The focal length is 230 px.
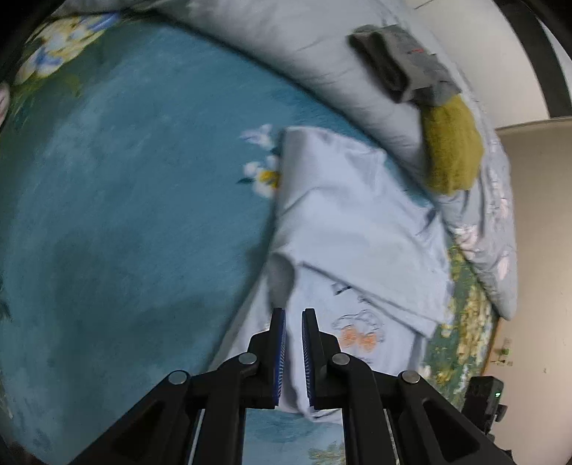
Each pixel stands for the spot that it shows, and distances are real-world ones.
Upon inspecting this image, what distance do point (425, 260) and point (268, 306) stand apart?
263 mm

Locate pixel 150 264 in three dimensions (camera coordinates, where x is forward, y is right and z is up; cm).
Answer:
(15.3, -10.5, -2.3)

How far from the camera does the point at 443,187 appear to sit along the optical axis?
0.881ft

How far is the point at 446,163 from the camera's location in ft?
0.806

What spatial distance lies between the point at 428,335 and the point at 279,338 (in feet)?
1.104

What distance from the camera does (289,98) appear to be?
220 mm

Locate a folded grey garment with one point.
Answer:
[405, 64]

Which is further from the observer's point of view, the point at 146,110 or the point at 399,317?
the point at 399,317

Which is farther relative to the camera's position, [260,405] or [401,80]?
[401,80]

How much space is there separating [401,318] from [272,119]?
297 millimetres

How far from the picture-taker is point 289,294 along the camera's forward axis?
18.3 centimetres

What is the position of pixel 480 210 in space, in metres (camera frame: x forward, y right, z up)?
(0.369, 0.433, 0.062)

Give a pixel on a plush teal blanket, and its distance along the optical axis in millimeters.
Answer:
[121, 198], 144 millimeters

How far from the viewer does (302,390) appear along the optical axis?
6.94 inches

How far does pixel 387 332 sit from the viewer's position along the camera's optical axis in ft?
0.854

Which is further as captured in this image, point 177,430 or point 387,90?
point 387,90

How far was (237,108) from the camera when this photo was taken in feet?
0.631

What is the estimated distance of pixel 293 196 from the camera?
0.667ft

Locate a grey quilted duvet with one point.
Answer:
(287,49)

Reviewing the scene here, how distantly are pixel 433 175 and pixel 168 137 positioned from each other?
0.327 metres

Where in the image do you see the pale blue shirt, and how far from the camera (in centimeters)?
(346, 231), 23.0 centimeters
